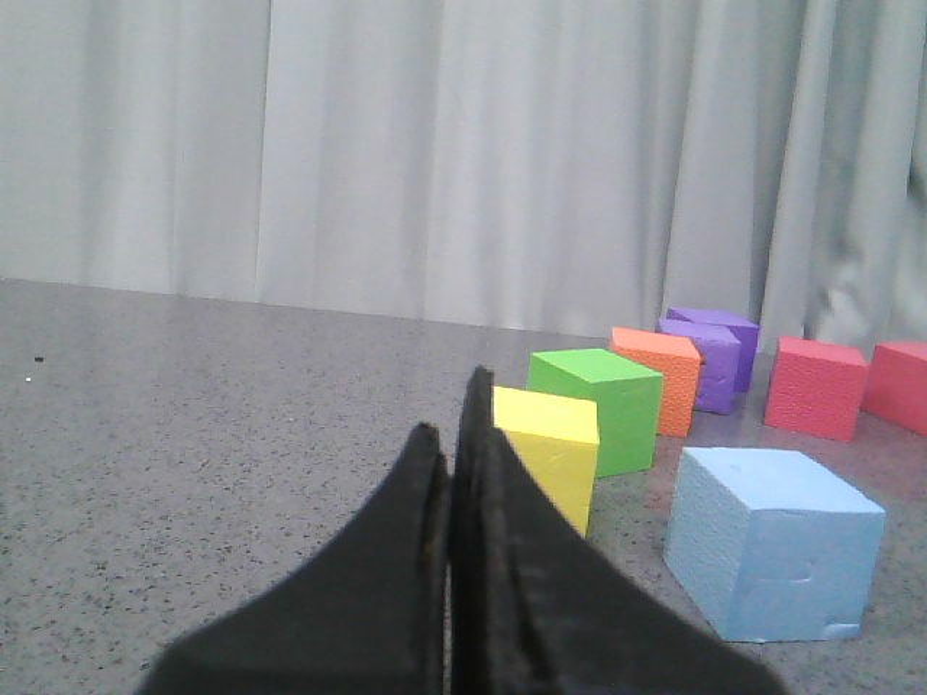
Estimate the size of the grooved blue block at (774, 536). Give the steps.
True size: about 8.8 cm
Opposite edges: (757, 640), (789, 451)
Apparent size = sqrt((789 - 757)^2 + (640 - 451)^2) = 192 px
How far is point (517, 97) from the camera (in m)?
0.739
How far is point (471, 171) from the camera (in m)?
0.755
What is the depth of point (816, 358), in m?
0.534
